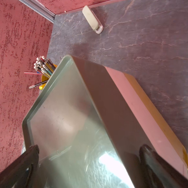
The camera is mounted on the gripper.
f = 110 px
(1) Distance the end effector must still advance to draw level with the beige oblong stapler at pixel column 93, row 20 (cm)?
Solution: roughly 36.0 centimeters
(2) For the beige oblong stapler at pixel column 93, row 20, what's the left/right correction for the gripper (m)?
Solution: right by 0.017 meters
